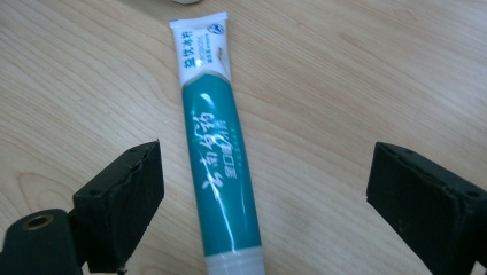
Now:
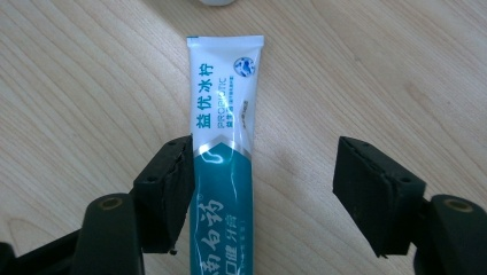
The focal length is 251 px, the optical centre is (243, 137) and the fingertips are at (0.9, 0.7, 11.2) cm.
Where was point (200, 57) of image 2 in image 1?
[181, 30]
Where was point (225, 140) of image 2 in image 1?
[208, 72]
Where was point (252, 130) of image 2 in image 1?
[229, 70]
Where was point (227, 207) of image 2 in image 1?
[217, 116]
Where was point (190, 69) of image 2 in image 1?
[173, 41]
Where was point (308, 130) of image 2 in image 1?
[274, 71]
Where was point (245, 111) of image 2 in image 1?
[221, 55]
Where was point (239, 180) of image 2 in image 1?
[223, 96]
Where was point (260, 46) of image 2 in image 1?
[225, 19]
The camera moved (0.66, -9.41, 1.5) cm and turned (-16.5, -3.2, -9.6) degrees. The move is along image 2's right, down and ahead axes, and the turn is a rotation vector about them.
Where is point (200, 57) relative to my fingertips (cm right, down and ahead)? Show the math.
Match in image 1: (181, 30)
Lens distortion: small
With the camera's turn undone = (181, 30) rotated by (16.5, 3.2, 9.6) degrees = (214, -78)
Shift in y = -78 - 57 = -135 px
Pixels from centre = -78 - 137 = -215 px
Depth = (focal length * move down - pixels from centre * move ahead) / shift = (251 * (-9.41) - (-215) * 1.5) / (-135) = (-2361.91 - (-322.5)) / (-135) = -2039.41 / (-135) = 15.1 cm
Right of the camera = (x - centre x) * depth / focal length = (200 - 243) * 15.1 / 251 = -2.6 cm
Down from the camera = (y - centre y) * depth / focal length = (57 - 137) * 15.1 / 251 = -4.8 cm
Offset = (right, down, depth) - fingertips = (-2.6, -4.8, 15.1) - (0.9, 0.7, 11.2) = (-3.5, -5.5, 3.9) cm
If I closed now, would that point be between the fingertips? no
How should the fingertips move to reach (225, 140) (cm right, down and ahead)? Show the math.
Match in image 1: (208, 72)
Lens distortion: small
With the camera's turn undone = (208, 72) rotated by (16.5, 3.2, 9.6) degrees = (238, -18)
Shift in y = -18 - 140 = -158 px
Pixels from centre = -18 - 137 = -155 px
Depth = (focal length * move down - pixels from centre * move ahead) / shift = (251 * (-9.41) - (-155) * 1.5) / (-158) = (-2361.91 - (-232.5)) / (-158) = -2129.41 / (-158) = 13.5 cm
Right of the camera = (x - centre x) * depth / focal length = (225 - 243) * 13.5 / 251 = -1.0 cm
Down from the camera = (y - centre y) * depth / focal length = (140 - 137) * 13.5 / 251 = 0.2 cm
Offset = (right, down, depth) - fingertips = (-1.0, 0.2, 13.5) - (0.9, 0.7, 11.2) = (-1.9, -0.5, 2.3) cm
If I closed now, would that point be between the fingertips? no
